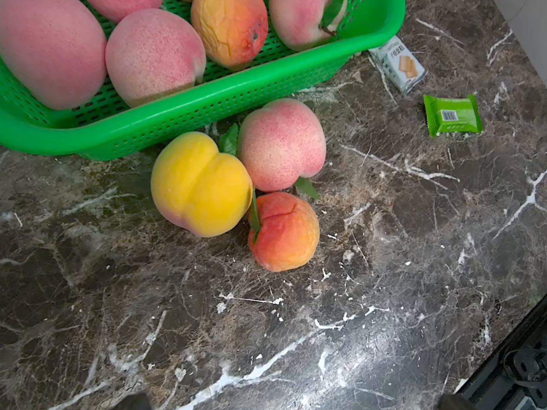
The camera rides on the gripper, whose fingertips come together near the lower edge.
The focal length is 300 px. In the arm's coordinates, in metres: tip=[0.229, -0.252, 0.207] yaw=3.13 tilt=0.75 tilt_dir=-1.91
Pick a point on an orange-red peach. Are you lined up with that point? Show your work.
Orange-red peach: pixel (229, 21)
Going straight down, the gripper lands at: (233, 346)
Offset right in the picture ≈ -0.021 m
Offset up in the picture ≈ 0.269 m
Picture right, in the arm's axes = (cos(yaw), sin(yaw)) = (cos(3.13), sin(3.13)) = (-1.000, 0.012)
Picture up, in the arm's axes = (-sin(yaw), cos(yaw)) = (-0.012, -1.000)
Move = offset right · picture right + offset up · picture up = -0.021 · (-1.000, 0.012) + 0.269 · (-0.012, -1.000) = (0.018, -0.269) m
New position = tip + move = (0.229, -0.252) + (0.018, -0.269) = (0.247, -0.521) m
Length of the move = √(0.018² + (-0.269)²) = 0.270 m
Lined up (within 0.02 m)? 0.270 ≥ 0.02, so no
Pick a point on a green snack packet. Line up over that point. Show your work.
Green snack packet: pixel (451, 114)
Going straight down, the gripper lands at: (233, 346)
Offset right in the picture ≈ 0.271 m
Offset up in the picture ≈ 0.267 m
Picture right, in the arm's axes = (cos(yaw), sin(yaw)) = (cos(3.13), sin(3.13)) = (-1.000, 0.012)
Picture up, in the arm's axes = (-sin(yaw), cos(yaw)) = (-0.012, -1.000)
Move = offset right · picture right + offset up · picture up = 0.271 · (-1.000, 0.012) + 0.267 · (-0.012, -1.000) = (-0.274, -0.264) m
New position = tip + move = (0.229, -0.252) + (-0.274, -0.264) = (-0.045, -0.516) m
Length of the move = √((-0.274)² + (-0.264)²) = 0.380 m
Lined up already (within 0.02 m)? 0.380 ≥ 0.02, so no
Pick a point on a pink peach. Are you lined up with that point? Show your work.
Pink peach: pixel (282, 137)
Going straight down, the gripper lands at: (233, 346)
Offset right in the picture ≈ 0.028 m
Offset up in the picture ≈ 0.164 m
Picture right, in the arm's axes = (cos(yaw), sin(yaw)) = (cos(3.13), sin(3.13)) = (-1.000, 0.012)
Picture up, in the arm's axes = (-sin(yaw), cos(yaw)) = (-0.012, -1.000)
Move = offset right · picture right + offset up · picture up = 0.028 · (-1.000, 0.012) + 0.164 · (-0.012, -1.000) = (-0.030, -0.164) m
New position = tip + move = (0.229, -0.252) + (-0.030, -0.164) = (0.199, -0.416) m
Length of the move = √((-0.030)² + (-0.164)²) = 0.167 m
Lined up (within 0.02 m)? 0.167 ≥ 0.02, so no
